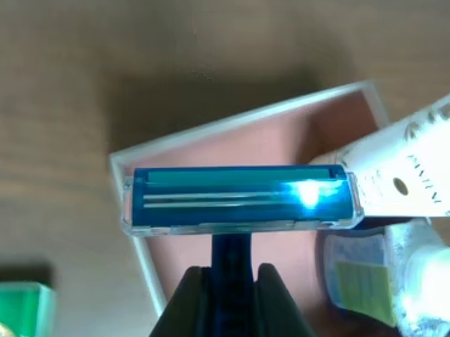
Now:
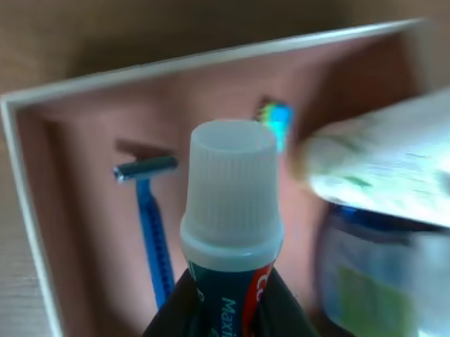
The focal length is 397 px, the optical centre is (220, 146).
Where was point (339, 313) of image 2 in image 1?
[342, 298]
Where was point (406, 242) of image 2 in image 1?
[382, 233]
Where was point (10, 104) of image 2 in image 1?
[118, 162]
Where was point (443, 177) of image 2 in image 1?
[392, 182]
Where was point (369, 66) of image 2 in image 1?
[340, 112]
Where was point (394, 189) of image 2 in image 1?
[366, 195]
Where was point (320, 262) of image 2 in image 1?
[323, 262]
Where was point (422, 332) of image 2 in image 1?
[398, 292]
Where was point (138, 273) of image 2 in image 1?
hidden
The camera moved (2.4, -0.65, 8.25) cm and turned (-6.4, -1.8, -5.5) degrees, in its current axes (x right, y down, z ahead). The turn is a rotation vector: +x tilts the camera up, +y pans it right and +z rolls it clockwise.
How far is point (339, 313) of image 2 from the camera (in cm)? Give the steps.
Match in image 1: (342, 298)
Lens distortion: small
Without the rotation = (342, 298) rotated by (6.4, 1.8, 5.5) degrees = (338, 261)
Parallax in y = 261 − 313 = -52 px
Pixels from centre = 261 − 146 = 115 px
Depth = (focal length × move down − pixels from centre × move ahead) / parallax = (397 × (-0.65) − 115 × 8.25) / (-52) = (-258.05 − 948.75) / (-52) = -1206.8 / (-52) = 23.2 cm
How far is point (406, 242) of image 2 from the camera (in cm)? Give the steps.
Match in image 1: (382, 233)
Lens distortion: small
Without the rotation = (382, 233) rotated by (6.4, 1.8, 5.5) degrees = (386, 204)
Parallax in y = 204 − 242 = -38 px
Pixels from centre = 204 − 146 = 58 px
Depth = (focal length × move down − pixels from centre × move ahead) / parallax = (397 × (-0.65) − 58 × 8.25) / (-38) = (-258.05 − 478.5) / (-38) = -736.55 / (-38) = 19.4 cm
